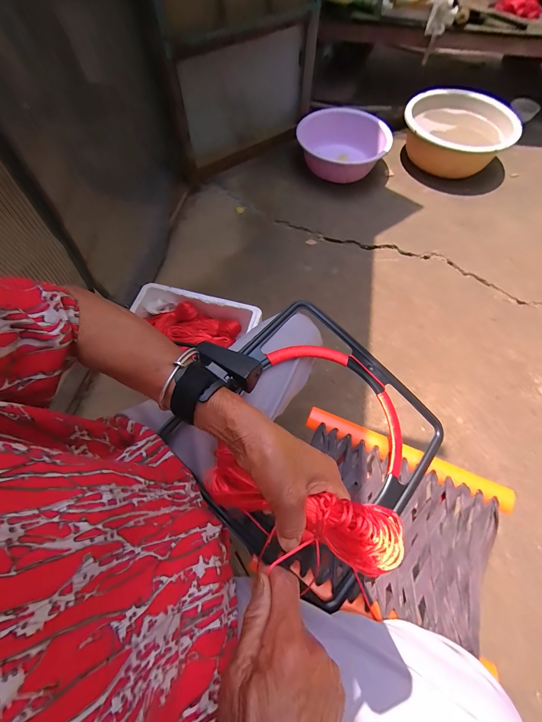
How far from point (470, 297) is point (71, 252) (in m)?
1.248

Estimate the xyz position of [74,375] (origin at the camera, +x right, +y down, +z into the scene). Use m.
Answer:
(-0.558, 0.040, 0.849)

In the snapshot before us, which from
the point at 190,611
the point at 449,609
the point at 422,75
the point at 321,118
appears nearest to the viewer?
the point at 190,611

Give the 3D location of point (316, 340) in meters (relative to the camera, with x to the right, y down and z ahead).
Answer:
(0.082, -0.037, 0.533)

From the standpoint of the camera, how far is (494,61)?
163.5cm

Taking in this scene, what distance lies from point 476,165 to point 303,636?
165.5 centimetres

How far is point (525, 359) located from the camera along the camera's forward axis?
915 millimetres

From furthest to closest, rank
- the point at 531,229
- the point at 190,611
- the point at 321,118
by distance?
1. the point at 321,118
2. the point at 531,229
3. the point at 190,611

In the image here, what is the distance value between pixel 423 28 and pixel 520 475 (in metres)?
1.714

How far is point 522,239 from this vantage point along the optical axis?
1087mm

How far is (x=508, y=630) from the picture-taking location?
65.3cm

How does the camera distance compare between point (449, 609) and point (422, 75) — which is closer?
point (449, 609)

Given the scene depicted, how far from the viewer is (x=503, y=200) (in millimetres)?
1202

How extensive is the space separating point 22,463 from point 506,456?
1.005 m

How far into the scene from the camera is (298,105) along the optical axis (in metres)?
1.218

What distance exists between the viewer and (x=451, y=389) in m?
0.852

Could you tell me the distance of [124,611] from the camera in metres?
0.221

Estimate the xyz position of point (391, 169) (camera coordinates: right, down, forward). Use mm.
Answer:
(517, -820, 1280)

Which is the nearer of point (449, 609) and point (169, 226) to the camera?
point (449, 609)

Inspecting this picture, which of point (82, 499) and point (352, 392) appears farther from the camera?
point (352, 392)

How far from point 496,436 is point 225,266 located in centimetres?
102.8

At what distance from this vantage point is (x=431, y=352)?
913 mm

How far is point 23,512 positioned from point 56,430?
0.104m
